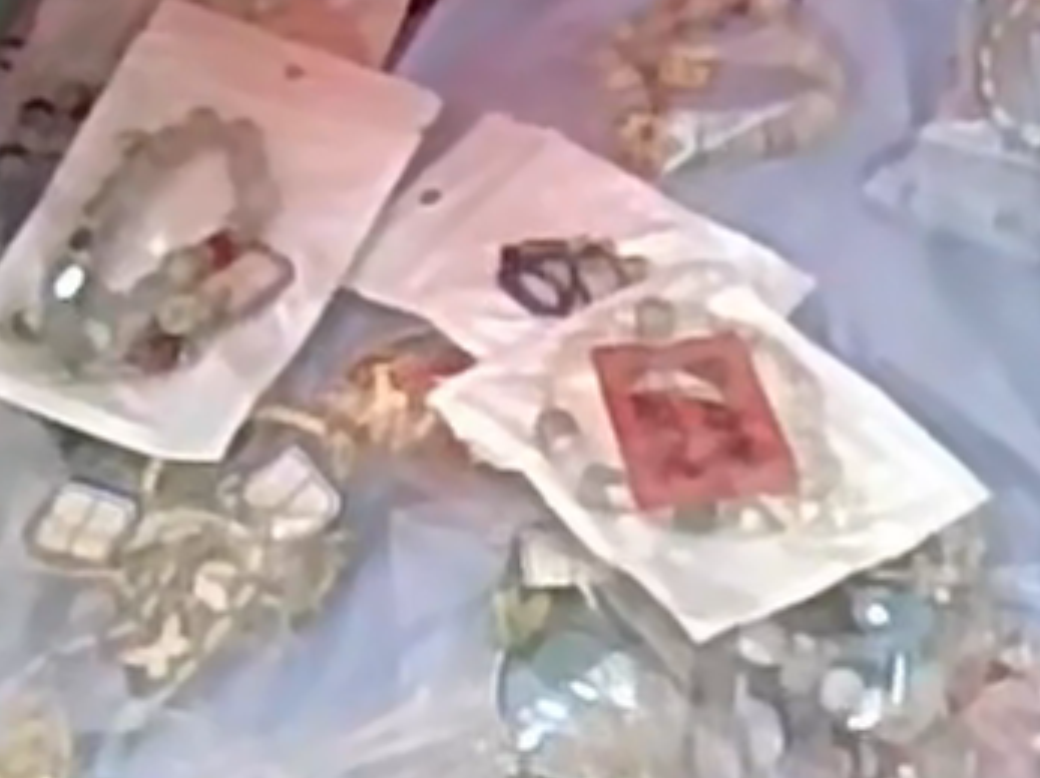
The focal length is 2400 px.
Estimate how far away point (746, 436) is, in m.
0.516
